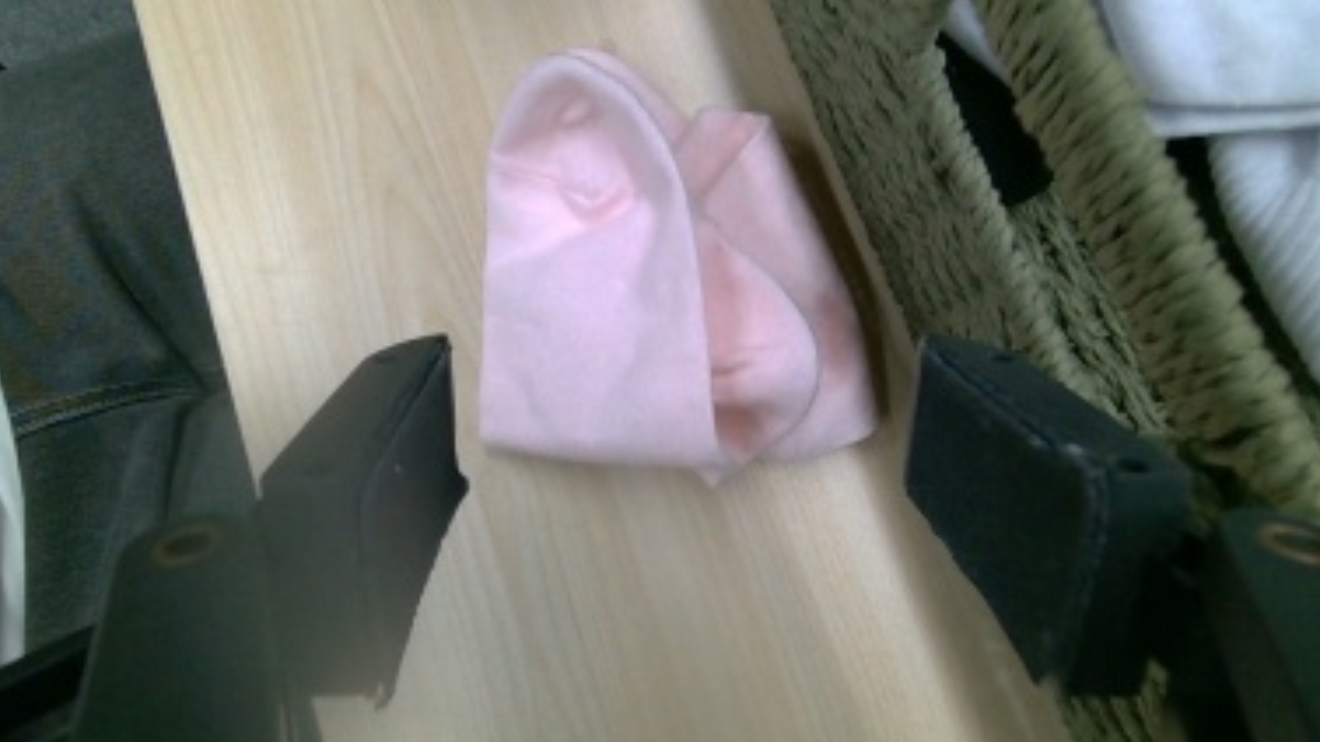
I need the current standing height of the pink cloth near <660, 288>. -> 1.9 in
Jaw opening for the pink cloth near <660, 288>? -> 3.9 in
